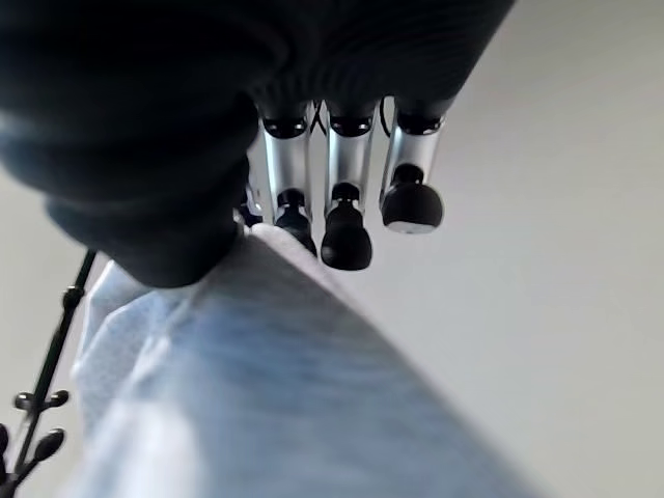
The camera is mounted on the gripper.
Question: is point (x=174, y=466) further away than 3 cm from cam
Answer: Yes.

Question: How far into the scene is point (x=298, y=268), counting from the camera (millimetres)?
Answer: 94 mm.

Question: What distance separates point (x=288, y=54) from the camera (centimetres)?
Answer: 6.4 cm.

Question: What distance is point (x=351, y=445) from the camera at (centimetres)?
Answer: 6.9 cm.

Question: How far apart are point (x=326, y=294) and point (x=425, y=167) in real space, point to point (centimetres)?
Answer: 7.2 cm.

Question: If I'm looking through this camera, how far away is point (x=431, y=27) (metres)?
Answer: 0.063 m.

